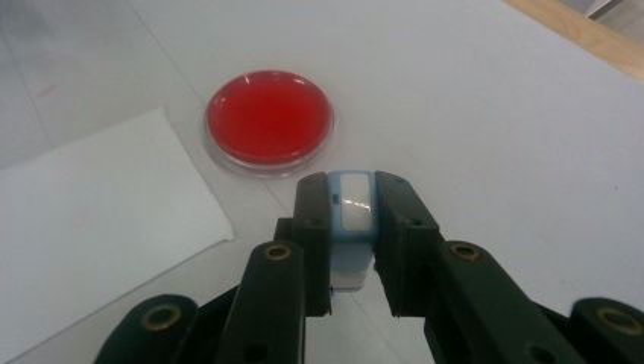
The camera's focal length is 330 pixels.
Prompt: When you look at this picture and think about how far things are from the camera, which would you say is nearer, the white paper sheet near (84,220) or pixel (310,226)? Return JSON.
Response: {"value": "pixel (310,226)"}

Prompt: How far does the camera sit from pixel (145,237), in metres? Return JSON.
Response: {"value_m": 0.173}

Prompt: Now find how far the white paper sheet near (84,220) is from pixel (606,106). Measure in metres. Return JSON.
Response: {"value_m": 0.359}

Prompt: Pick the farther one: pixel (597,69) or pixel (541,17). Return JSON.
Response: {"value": "pixel (541,17)"}

